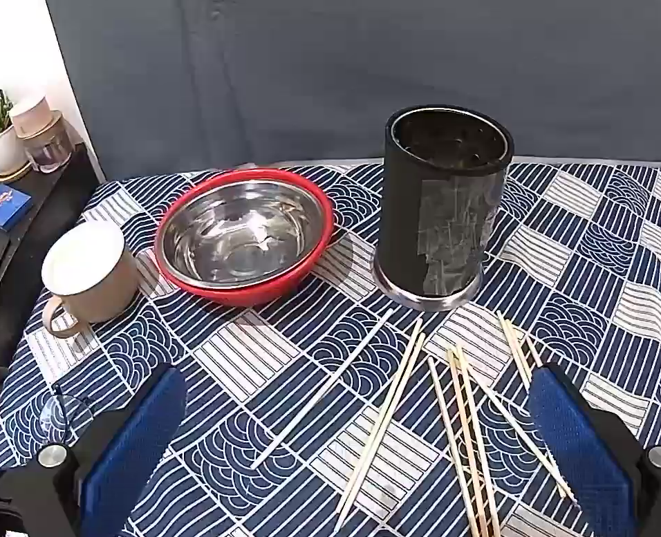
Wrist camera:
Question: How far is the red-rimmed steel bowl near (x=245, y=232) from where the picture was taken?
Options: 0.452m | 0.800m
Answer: 0.452m

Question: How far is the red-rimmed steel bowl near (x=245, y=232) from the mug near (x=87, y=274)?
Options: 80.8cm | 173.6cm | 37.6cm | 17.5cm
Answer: 17.5cm

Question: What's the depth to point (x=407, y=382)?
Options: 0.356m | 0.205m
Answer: 0.356m

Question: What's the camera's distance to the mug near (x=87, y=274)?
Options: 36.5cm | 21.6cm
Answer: 36.5cm

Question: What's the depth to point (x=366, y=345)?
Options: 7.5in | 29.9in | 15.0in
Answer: 15.0in

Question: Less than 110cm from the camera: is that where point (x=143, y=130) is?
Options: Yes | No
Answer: Yes

